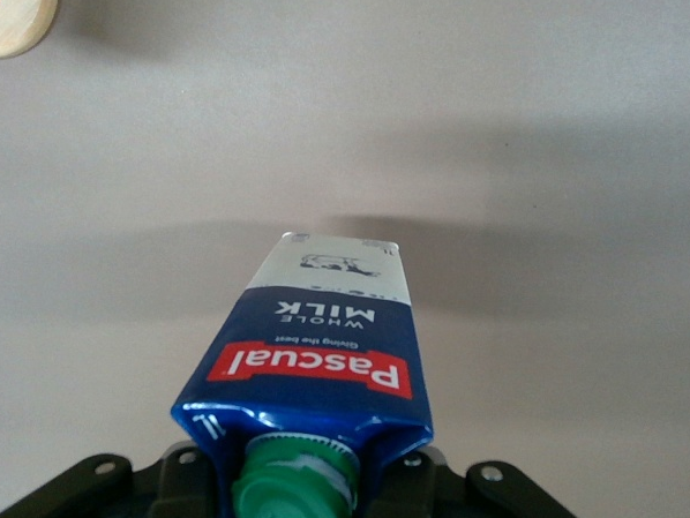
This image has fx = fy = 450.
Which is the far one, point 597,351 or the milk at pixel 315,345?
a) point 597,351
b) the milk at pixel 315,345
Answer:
a
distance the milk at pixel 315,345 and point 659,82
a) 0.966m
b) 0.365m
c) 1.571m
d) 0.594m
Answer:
b
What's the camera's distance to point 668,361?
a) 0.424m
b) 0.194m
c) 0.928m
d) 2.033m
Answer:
a
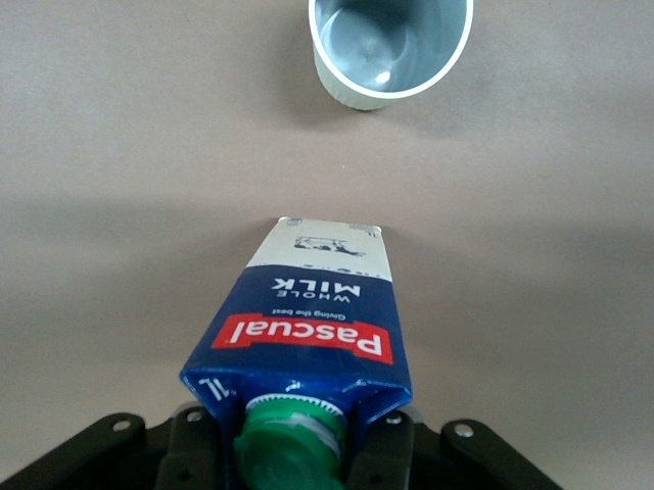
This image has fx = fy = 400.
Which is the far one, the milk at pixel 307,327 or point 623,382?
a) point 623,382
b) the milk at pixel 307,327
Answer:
a
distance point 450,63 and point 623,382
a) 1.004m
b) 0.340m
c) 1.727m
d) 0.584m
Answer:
b
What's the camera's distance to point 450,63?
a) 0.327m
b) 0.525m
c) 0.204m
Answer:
c
